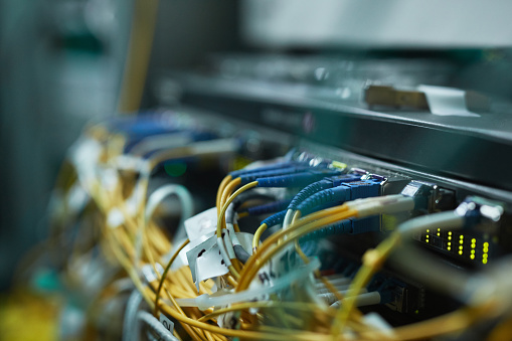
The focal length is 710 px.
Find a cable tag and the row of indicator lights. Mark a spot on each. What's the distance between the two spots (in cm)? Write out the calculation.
Cable tag: pixel (206, 261), depth ≈ 23.6 cm
Row of indicator lights: pixel (462, 245), depth ≈ 22.0 cm
Offset across the image ≈ 8.1 cm
Depth offset = 23.6 - 22.0 = 1.6 cm
Straight-line distance = √(offset across the image² + depth offset²) = √(8.1² + 1.6²) = 8.3 cm
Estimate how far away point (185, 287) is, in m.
0.261
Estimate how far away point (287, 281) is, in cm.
20.7
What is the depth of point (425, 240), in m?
0.231
